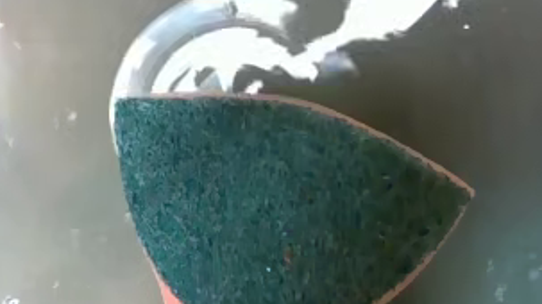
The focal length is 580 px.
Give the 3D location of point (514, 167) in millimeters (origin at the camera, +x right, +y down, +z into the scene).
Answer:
(54, 3, 132)

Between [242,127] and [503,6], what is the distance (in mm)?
73

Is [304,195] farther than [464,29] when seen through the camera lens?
No

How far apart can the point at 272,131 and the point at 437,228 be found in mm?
29

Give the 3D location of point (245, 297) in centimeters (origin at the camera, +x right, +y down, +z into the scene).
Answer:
(-0.4, 2.1, 8.5)

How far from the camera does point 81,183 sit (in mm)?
145

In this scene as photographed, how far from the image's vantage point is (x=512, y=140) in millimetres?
131

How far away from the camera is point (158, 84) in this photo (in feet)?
0.459

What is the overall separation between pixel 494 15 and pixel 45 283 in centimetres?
12.7

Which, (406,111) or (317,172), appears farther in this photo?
(406,111)

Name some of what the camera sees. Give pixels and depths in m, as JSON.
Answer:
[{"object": "green sponge", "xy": [278, 222], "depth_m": 0.087}]

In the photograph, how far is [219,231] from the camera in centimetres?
8.8

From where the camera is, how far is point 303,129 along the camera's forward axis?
9.0cm

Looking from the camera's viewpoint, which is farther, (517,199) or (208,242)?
(517,199)

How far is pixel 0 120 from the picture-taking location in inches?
5.75

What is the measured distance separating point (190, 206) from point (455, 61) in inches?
2.88

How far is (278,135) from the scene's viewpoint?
3.52 inches

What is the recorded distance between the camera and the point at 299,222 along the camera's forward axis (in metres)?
0.087
